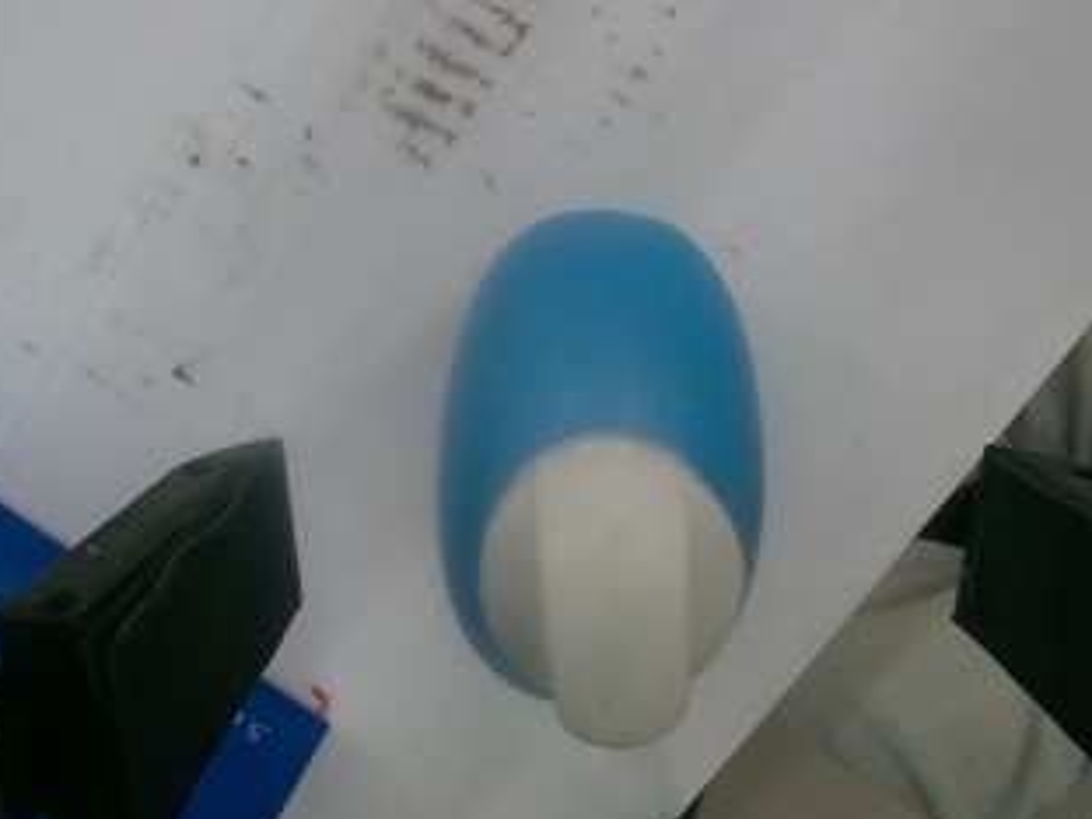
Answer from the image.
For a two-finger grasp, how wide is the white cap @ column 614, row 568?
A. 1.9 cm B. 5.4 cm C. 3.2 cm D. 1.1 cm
C. 3.2 cm
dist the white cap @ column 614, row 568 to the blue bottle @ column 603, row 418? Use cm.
2.3 cm
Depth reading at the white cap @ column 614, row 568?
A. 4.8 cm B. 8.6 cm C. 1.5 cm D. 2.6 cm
B. 8.6 cm
